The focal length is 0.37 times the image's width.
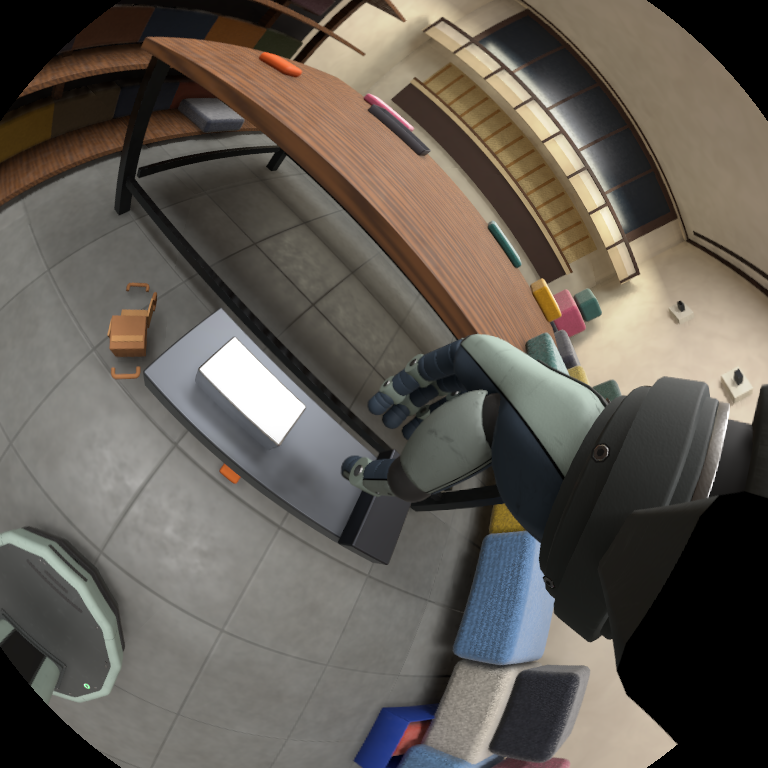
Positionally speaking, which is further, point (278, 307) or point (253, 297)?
point (278, 307)

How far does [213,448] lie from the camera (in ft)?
0.52

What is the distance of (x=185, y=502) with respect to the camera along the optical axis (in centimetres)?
73.5

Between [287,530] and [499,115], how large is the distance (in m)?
5.34

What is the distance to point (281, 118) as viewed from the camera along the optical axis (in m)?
0.39

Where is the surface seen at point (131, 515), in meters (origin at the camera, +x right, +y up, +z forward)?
(-0.825, -0.430, 0.578)

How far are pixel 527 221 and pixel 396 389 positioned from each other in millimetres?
4955

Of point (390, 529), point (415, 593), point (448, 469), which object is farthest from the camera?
point (415, 593)

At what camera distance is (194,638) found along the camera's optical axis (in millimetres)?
517

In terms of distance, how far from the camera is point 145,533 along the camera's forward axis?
589 millimetres

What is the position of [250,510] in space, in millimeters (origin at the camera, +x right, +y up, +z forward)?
(-497, -471, 890)

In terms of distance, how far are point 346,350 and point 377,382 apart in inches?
10.09

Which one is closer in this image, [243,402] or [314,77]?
[243,402]

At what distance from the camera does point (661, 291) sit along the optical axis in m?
2.48

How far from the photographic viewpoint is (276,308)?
1284 millimetres

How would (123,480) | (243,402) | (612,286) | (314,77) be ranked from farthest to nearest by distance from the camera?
(612,286), (314,77), (123,480), (243,402)

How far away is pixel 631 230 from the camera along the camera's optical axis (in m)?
2.85

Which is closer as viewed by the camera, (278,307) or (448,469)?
(448,469)

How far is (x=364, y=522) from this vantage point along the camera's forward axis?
0.18m

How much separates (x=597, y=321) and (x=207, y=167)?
488.2 cm

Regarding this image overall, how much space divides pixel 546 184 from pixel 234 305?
4701 millimetres

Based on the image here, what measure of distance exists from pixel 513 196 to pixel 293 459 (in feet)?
16.21

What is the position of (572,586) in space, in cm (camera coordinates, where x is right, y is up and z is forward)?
(3.3, -3.6, 3.2)
